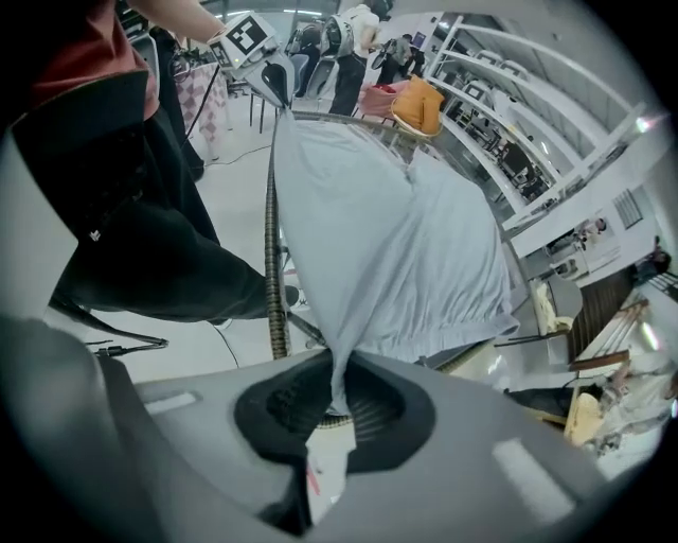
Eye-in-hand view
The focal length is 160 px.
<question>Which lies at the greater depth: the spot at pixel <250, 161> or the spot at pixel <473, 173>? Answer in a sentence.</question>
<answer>Between the spot at pixel <250, 161> and the spot at pixel <473, 173>, the one lying at greater depth is the spot at pixel <473, 173>.</answer>
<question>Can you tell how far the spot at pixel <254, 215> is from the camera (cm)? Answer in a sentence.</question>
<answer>The distance from the camera to the spot at pixel <254, 215> comes out to 97.0cm.</answer>
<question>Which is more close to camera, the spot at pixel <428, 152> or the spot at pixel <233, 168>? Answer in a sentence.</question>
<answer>Weighing the spot at pixel <428, 152> against the spot at pixel <233, 168> for camera distance, the nearer is the spot at pixel <428, 152>.</answer>
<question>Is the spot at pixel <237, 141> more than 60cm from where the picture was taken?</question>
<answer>Yes</answer>
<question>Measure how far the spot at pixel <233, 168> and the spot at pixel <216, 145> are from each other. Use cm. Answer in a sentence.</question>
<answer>Between the spot at pixel <233, 168> and the spot at pixel <216, 145>, the distance is 52.5cm.</answer>
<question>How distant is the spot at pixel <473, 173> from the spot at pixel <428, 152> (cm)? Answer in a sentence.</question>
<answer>The spot at pixel <428, 152> and the spot at pixel <473, 173> sit about 223.6cm from each other.</answer>
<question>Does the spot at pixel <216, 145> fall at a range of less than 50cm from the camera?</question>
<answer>No</answer>
